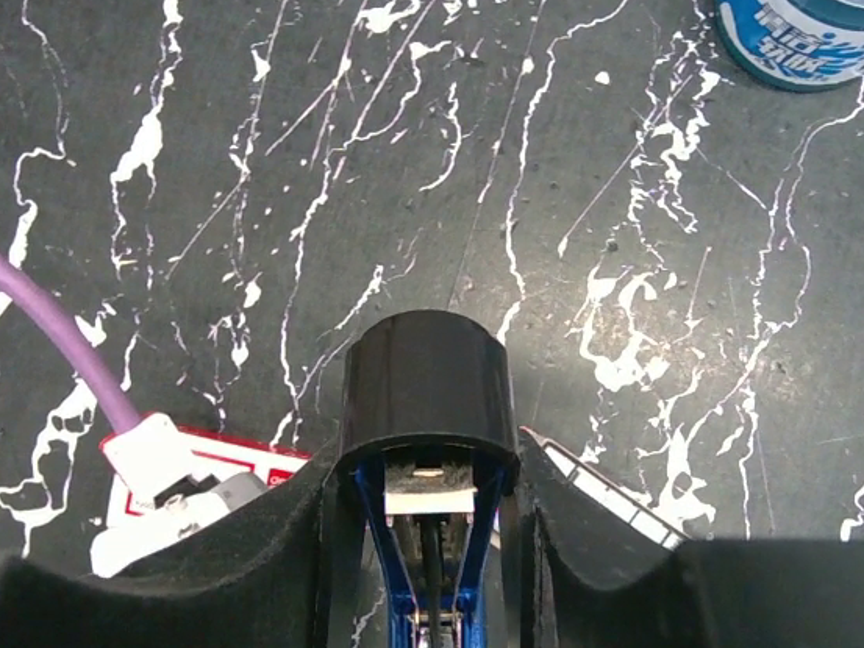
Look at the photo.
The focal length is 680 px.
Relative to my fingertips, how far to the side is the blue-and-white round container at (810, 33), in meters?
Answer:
0.111 meters to the right.
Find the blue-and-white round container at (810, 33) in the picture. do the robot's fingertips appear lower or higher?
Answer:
Lower.
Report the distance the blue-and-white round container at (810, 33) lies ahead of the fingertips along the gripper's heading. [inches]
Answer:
4.7 inches.
